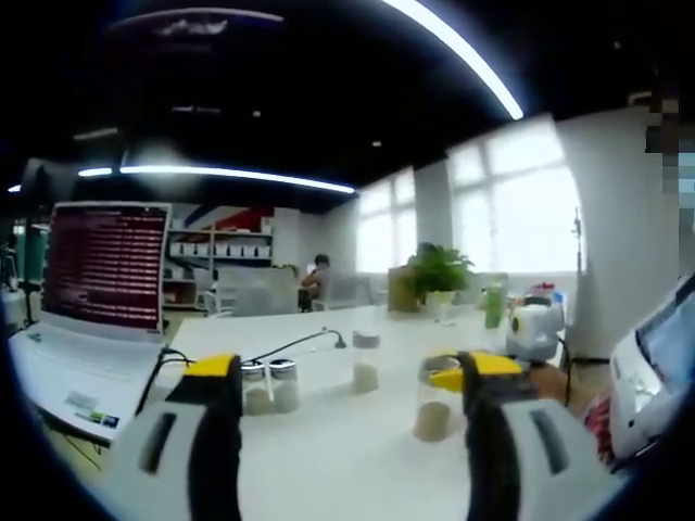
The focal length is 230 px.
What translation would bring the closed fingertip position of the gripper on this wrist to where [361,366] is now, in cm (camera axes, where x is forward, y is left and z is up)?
(28.7, -1.6, -16.3)

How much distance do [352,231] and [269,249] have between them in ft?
6.368

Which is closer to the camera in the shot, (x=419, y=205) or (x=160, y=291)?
(x=160, y=291)

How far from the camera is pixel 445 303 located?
3.302 feet

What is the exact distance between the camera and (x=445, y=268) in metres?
1.084

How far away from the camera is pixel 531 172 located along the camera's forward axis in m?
1.825

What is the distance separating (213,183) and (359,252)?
375.4cm

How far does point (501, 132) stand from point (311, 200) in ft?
15.108

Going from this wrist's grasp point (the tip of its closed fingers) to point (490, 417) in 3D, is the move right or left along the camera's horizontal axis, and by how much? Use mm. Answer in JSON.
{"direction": "right", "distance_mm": 50}

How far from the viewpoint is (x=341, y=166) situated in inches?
151.05

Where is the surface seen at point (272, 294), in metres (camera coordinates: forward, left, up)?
(1.602, 0.614, -0.275)

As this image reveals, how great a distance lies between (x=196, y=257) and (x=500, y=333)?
526.5cm

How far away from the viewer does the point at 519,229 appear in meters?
2.003

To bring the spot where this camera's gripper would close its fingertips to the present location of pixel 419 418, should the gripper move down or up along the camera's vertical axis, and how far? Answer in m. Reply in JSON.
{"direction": "down", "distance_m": 0.174}

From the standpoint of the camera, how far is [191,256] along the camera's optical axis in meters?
4.032

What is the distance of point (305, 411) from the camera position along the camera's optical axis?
0.322 m

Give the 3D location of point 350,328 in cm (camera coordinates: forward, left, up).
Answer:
(93.6, 1.7, -30.1)

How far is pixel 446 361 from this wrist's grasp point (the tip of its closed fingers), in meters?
0.206

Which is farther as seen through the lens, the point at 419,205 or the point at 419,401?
the point at 419,205

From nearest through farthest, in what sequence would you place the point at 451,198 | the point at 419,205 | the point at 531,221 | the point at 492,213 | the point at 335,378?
the point at 335,378, the point at 531,221, the point at 492,213, the point at 451,198, the point at 419,205

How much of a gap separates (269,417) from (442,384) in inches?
11.03

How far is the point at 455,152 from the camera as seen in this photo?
105.87 inches

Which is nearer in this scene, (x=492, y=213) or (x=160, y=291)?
(x=160, y=291)

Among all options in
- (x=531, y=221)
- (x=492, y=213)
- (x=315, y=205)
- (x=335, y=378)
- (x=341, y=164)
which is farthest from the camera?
(x=315, y=205)

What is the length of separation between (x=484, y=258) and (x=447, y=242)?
58.8cm

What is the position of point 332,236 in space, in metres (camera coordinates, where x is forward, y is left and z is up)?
(5.545, 0.525, 0.536)

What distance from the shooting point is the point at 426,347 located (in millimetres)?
647
